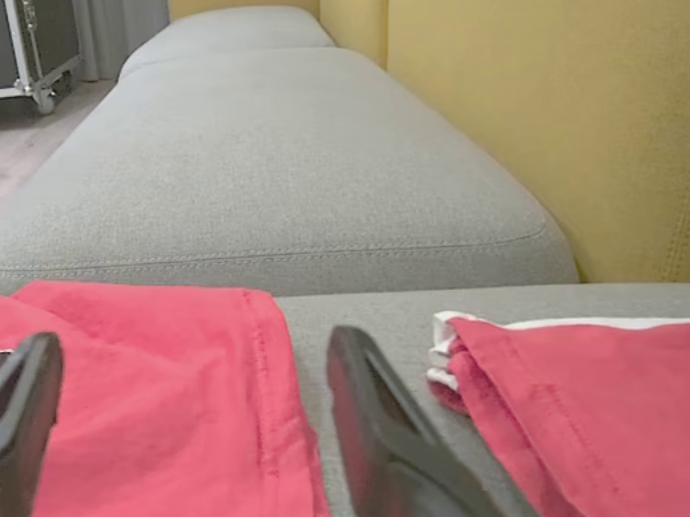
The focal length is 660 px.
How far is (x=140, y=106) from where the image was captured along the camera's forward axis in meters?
0.94

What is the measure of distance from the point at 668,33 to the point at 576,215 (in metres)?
0.16

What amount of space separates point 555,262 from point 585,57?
184mm

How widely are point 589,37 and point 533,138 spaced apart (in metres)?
0.12

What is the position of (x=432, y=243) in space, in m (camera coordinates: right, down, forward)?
(0.068, -0.011, 0.571)

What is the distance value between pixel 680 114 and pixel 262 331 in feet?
1.27

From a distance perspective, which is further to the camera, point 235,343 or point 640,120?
point 640,120

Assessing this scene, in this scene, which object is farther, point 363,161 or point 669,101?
point 363,161

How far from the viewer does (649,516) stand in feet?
0.63

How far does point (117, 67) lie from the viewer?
3.30 meters

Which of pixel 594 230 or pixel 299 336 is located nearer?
pixel 299 336

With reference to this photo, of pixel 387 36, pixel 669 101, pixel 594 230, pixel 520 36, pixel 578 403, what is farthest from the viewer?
pixel 387 36

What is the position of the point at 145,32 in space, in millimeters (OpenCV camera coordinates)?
(-1001, -1153, 3263)

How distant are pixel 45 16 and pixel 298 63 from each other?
1824mm

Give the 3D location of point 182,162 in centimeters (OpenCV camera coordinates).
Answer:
(-16.6, -10.0, 66.7)

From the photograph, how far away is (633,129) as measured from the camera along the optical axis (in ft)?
1.89

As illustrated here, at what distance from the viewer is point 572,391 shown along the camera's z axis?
0.24 meters

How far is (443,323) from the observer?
0.958 ft

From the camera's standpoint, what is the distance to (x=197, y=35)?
1901 mm

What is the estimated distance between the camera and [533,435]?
0.716 ft

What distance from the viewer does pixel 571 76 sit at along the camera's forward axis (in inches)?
26.25

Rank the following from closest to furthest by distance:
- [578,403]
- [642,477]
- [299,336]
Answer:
[642,477] → [578,403] → [299,336]

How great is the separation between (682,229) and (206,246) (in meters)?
0.36
